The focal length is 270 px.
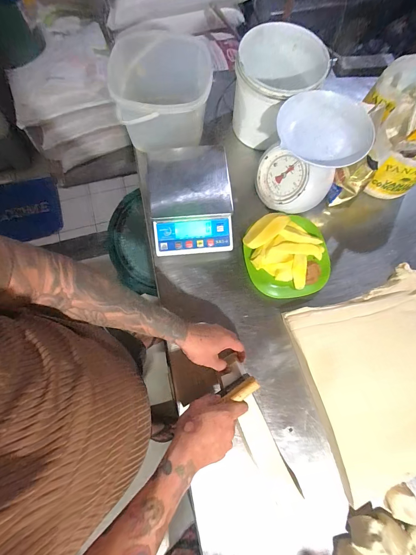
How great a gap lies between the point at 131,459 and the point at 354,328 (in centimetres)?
49.7

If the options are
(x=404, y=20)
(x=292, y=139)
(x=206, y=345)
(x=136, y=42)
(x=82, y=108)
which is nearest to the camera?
(x=206, y=345)

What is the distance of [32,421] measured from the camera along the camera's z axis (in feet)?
0.83

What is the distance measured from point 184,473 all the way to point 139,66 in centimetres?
81.9

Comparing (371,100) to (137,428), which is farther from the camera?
(371,100)

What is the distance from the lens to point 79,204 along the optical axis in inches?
60.71

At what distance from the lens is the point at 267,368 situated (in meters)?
0.59

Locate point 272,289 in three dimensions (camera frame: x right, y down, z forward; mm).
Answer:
(149, 27, 622)

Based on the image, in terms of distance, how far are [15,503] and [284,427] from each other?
1.592 feet

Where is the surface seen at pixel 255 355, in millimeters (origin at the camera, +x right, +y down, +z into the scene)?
(104, 173, 599)

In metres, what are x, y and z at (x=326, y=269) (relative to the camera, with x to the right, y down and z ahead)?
(0.276, -0.019, 0.632)

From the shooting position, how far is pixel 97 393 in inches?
12.78

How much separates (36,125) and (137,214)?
2.694 feet

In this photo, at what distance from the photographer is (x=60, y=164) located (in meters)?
1.56

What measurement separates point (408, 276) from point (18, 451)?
2.525 ft

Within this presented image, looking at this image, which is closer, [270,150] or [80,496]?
[80,496]

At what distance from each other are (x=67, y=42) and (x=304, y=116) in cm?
134.8

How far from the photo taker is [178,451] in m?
0.38

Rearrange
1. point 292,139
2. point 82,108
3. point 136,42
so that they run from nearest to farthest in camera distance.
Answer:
point 292,139 → point 136,42 → point 82,108

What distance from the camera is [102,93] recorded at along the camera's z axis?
4.057 ft

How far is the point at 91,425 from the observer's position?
0.29 m

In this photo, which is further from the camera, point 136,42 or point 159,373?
point 159,373

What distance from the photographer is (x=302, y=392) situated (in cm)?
57.6
